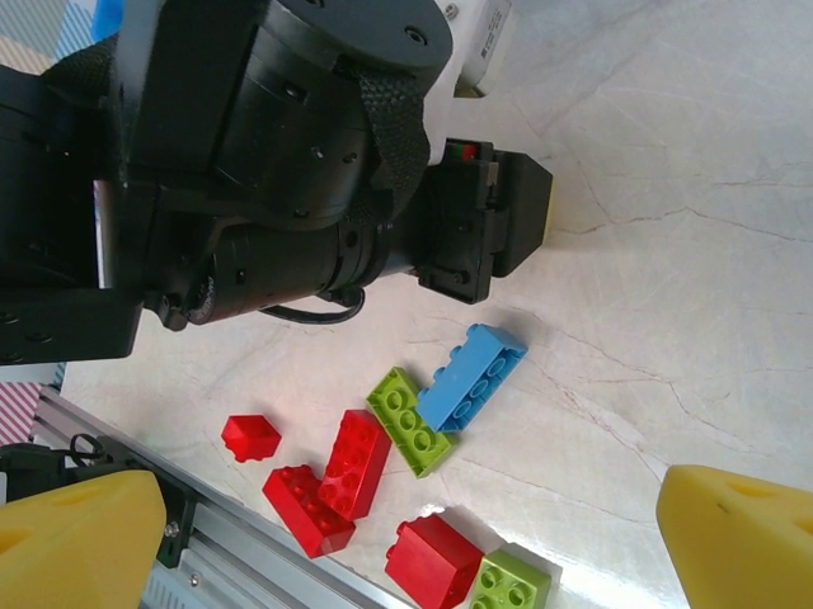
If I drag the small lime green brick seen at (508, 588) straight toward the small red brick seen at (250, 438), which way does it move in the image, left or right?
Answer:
left
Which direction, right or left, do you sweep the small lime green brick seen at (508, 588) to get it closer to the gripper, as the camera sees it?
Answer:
left
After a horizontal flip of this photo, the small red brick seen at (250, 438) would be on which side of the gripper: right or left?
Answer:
right
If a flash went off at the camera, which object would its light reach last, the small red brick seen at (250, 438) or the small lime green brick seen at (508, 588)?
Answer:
the small red brick
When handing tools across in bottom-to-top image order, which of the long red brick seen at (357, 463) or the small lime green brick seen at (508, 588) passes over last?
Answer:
the long red brick
